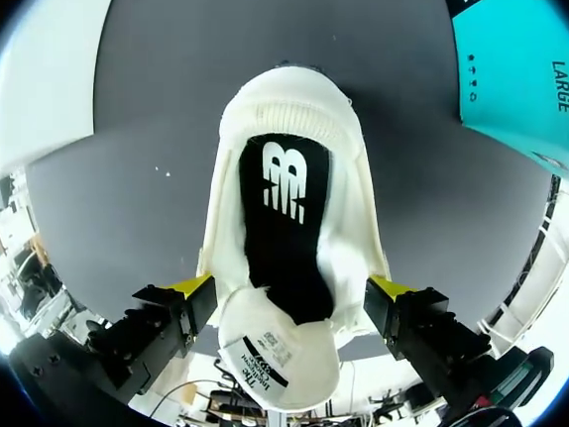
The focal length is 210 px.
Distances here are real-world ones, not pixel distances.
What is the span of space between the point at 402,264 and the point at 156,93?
316 mm

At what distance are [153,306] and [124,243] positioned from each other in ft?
0.73

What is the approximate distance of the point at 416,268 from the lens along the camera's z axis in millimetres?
214

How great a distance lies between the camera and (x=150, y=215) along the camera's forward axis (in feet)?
0.65

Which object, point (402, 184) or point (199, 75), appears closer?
point (199, 75)

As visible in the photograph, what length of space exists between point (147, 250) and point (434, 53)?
15.11 inches

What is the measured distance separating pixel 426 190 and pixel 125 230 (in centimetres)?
34.6

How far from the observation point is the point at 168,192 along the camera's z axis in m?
0.18

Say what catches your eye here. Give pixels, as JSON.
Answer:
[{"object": "black insole", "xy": [283, 203]}, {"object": "tongue", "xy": [271, 352]}]

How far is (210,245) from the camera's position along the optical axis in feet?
0.34

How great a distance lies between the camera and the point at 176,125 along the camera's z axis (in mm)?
159

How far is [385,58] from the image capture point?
0.419 ft

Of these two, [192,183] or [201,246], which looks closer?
[192,183]

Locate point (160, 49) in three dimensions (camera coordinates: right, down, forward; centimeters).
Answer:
(-12.1, -15.4, 12.6)

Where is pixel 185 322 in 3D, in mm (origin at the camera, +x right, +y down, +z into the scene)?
(-42, 47, 74)

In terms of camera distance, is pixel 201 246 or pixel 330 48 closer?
pixel 330 48

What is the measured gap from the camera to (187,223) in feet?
0.65

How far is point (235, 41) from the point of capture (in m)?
0.13
